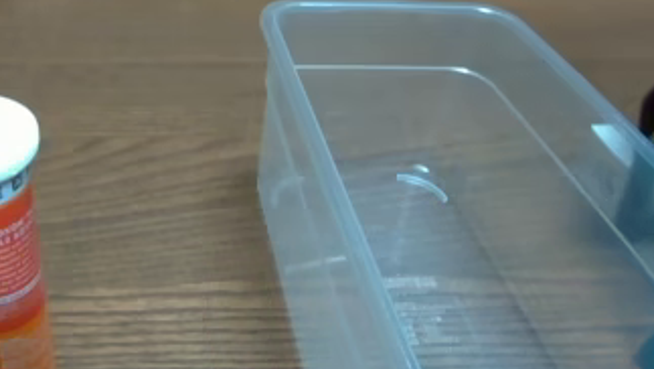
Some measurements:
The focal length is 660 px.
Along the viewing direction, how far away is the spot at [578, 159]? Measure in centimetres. approximately 30.7 cm
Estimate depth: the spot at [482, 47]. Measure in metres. approximately 0.350 m
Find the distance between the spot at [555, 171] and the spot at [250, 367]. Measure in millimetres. approximately 164 mm
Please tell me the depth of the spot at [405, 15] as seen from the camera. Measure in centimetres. approximately 33.6 cm
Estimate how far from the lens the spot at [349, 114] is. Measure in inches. approximately 14.2 in
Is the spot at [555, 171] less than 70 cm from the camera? yes
